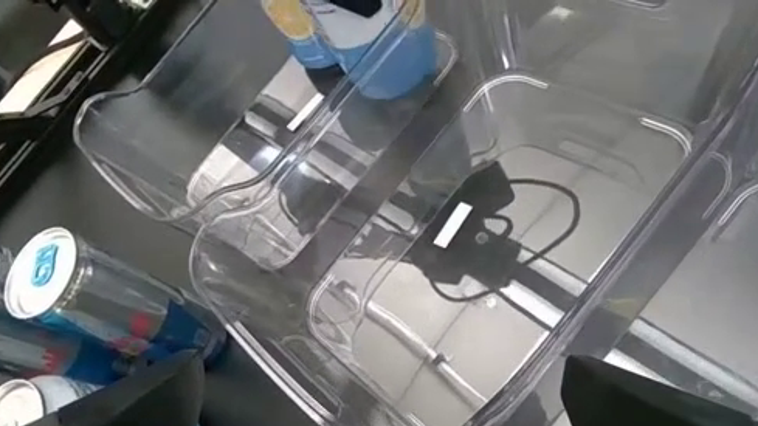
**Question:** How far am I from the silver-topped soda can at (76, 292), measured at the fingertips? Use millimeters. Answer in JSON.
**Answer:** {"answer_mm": 214}

